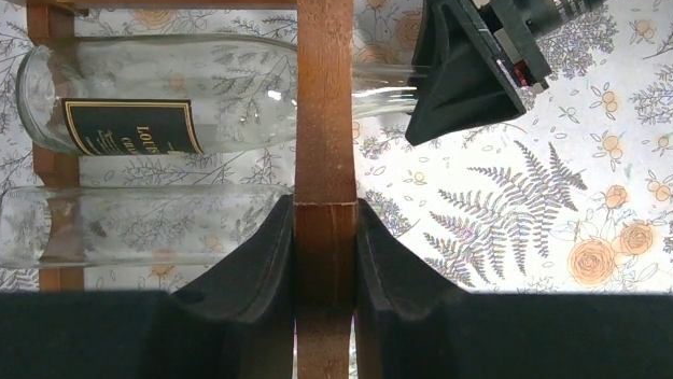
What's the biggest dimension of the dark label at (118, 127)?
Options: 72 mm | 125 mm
72 mm
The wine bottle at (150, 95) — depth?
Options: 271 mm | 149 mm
271 mm
